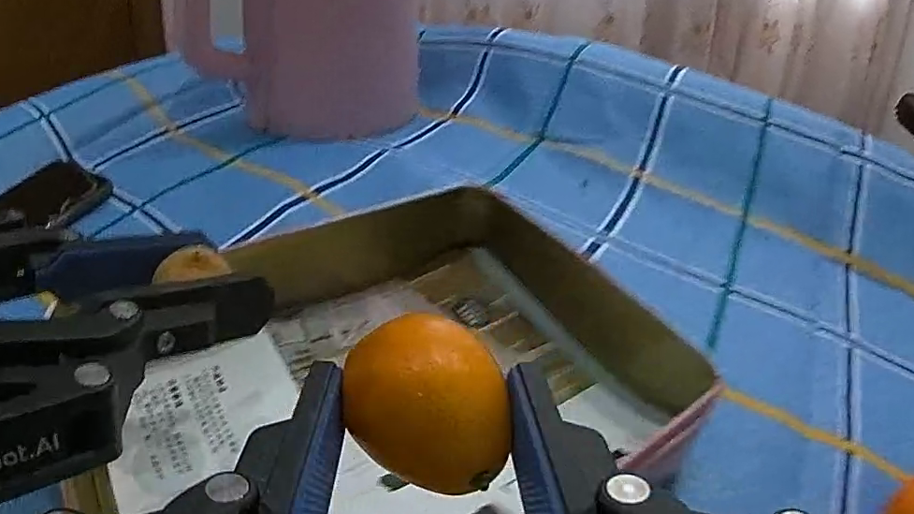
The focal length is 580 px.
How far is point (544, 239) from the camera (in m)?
0.235
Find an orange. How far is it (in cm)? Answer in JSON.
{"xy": [422, 386], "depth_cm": 10.5}
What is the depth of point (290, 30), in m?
0.367
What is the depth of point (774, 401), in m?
0.209
